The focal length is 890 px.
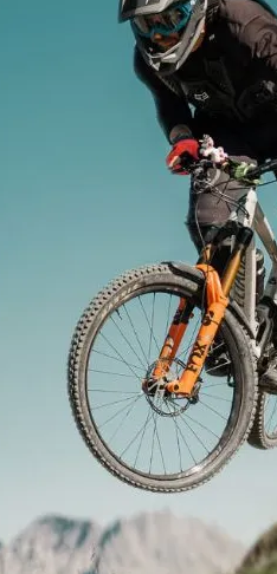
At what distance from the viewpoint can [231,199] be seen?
7.31m

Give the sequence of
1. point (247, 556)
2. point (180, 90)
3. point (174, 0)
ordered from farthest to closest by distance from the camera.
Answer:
1. point (247, 556)
2. point (180, 90)
3. point (174, 0)

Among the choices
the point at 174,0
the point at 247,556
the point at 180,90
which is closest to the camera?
the point at 174,0

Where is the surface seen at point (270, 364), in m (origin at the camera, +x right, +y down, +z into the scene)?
(1.12, 0.66, 7.53)

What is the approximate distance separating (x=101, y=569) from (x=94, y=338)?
89.3 inches

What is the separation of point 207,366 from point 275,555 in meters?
3.29

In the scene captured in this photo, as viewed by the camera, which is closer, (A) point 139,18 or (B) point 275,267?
(A) point 139,18

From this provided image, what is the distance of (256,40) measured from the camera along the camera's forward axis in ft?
22.0

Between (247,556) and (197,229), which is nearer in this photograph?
(197,229)

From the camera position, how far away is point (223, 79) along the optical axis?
7022mm

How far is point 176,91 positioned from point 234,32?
0.89 m

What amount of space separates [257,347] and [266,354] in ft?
0.77

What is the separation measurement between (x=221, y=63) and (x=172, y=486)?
329 centimetres

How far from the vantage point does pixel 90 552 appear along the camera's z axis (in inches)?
299

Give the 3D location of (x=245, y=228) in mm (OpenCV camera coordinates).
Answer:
(886, -485, 7349)

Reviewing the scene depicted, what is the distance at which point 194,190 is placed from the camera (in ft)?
24.1

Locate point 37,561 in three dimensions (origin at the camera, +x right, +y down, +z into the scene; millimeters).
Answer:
(-826, 2250, 7348)

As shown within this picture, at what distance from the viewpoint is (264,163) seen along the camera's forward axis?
706 cm

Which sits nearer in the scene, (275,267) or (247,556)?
(275,267)

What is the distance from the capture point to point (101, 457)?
6.54m

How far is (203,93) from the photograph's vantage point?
7.29m

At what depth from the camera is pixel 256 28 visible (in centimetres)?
674

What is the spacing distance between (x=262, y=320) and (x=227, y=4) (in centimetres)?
275
